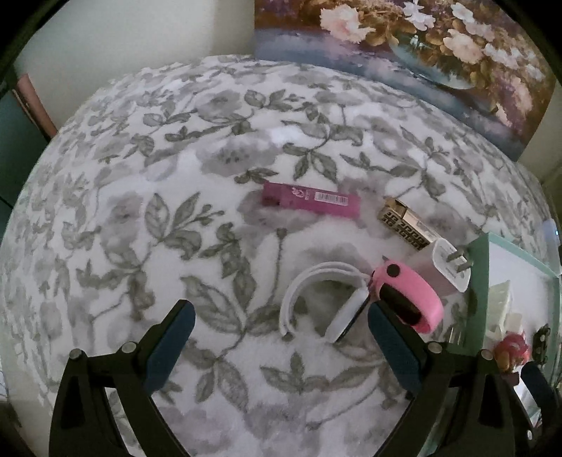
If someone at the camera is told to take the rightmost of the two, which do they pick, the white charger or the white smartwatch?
the white charger
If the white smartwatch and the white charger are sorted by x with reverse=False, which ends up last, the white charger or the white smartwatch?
the white charger
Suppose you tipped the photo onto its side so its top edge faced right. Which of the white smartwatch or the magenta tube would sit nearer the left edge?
the white smartwatch
